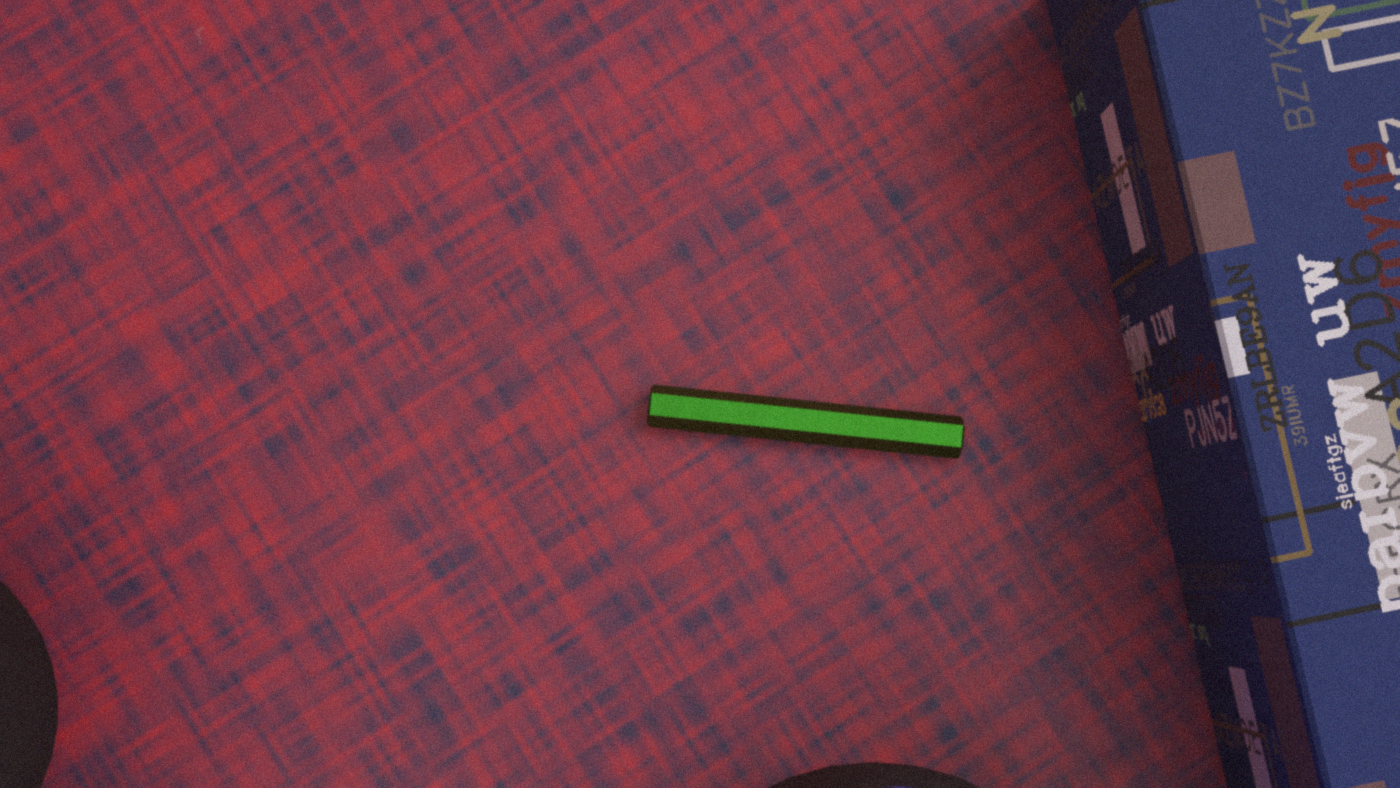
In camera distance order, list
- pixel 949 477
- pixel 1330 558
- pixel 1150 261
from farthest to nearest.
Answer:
pixel 949 477, pixel 1150 261, pixel 1330 558

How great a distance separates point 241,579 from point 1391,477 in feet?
0.649

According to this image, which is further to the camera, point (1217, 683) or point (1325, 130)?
point (1217, 683)

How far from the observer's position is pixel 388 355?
1.119 feet

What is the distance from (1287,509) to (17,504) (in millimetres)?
221

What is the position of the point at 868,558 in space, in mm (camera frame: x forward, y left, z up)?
(338, -31, -30)

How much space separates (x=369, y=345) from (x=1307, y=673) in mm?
173

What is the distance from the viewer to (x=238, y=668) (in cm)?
33.5

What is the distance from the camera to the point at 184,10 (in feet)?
1.139

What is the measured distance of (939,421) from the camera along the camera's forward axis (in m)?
0.334

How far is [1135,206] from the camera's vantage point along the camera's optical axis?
12.40 inches

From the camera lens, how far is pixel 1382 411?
0.282 m

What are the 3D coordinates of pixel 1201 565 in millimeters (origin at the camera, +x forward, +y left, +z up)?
(319, -87, -30)

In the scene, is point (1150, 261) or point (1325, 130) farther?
point (1150, 261)

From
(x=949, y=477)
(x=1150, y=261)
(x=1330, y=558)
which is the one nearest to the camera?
(x=1330, y=558)

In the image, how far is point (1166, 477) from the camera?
0.330 metres

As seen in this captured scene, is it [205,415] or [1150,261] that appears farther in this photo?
[205,415]

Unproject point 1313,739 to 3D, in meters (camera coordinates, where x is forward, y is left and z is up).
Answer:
(0.278, -0.092, -0.052)

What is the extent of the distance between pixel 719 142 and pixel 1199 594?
0.119 meters

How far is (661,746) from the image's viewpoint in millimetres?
334

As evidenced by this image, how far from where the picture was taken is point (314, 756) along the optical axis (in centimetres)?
33.4

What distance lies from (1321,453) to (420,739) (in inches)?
6.43

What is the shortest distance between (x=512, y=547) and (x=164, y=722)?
7.0 centimetres
